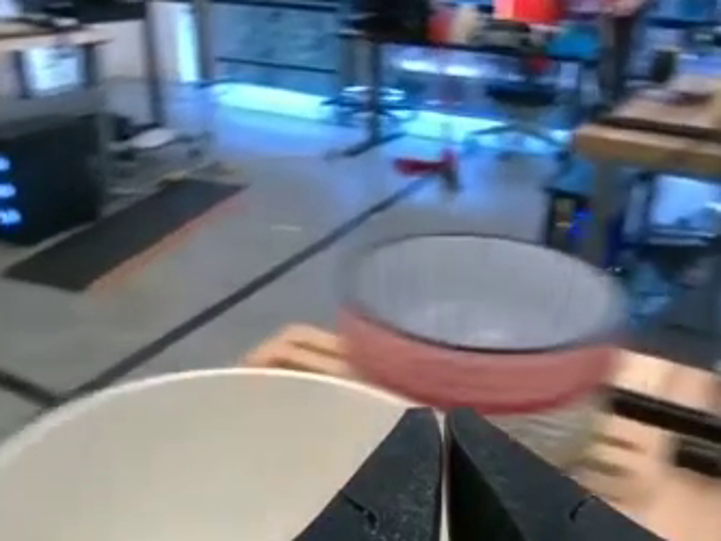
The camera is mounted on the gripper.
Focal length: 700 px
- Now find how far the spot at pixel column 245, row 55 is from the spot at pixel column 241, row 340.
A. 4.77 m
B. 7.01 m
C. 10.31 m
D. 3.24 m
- D
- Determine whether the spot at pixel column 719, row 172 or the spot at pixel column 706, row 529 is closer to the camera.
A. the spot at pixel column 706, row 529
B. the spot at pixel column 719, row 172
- A
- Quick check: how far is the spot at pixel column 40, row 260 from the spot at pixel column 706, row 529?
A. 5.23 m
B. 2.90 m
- B
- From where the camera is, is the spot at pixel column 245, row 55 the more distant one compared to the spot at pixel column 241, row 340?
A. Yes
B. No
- A
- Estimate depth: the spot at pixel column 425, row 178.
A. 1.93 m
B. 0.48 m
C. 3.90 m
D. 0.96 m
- C
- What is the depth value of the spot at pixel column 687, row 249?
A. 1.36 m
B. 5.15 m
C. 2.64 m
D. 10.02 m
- C
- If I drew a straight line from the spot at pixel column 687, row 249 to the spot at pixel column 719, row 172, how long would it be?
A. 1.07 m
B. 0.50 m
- A
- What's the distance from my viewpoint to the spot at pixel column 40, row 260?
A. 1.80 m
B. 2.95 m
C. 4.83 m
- B
